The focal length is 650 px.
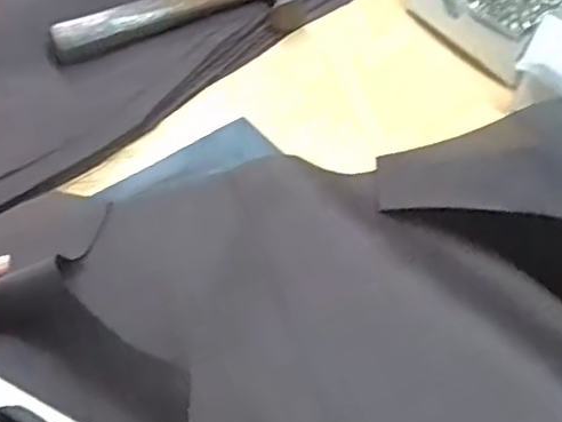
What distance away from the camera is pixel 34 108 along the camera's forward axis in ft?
1.569

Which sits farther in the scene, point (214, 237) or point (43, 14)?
point (43, 14)

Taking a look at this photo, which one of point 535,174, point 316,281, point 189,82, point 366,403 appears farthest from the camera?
point 189,82

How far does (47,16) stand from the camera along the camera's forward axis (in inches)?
20.33

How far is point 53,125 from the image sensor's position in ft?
1.529

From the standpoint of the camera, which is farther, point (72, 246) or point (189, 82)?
point (189, 82)

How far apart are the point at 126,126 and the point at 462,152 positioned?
23.9cm

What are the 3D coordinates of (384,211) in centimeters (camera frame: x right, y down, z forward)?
(6.5, 0.0, 42.6)

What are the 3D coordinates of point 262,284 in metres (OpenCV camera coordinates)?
(-0.011, 0.041, 0.363)

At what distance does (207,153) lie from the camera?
1.445 feet

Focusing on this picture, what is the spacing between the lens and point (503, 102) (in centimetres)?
49.7

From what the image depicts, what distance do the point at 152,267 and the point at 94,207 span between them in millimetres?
65

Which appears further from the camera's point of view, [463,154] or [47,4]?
[47,4]

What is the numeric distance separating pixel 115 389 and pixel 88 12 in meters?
0.317

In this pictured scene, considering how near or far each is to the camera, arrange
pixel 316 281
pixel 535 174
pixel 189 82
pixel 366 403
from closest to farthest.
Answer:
pixel 366 403, pixel 316 281, pixel 535 174, pixel 189 82

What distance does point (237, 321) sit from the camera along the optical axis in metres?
0.349

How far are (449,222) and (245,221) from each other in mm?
123

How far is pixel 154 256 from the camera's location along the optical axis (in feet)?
1.254

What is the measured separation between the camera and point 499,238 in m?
0.389

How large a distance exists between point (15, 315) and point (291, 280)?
15.4cm

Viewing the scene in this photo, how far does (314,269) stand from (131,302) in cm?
10.5

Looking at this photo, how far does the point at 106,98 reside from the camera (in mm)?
484

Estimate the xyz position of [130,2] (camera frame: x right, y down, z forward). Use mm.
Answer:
(-123, -169, 525)
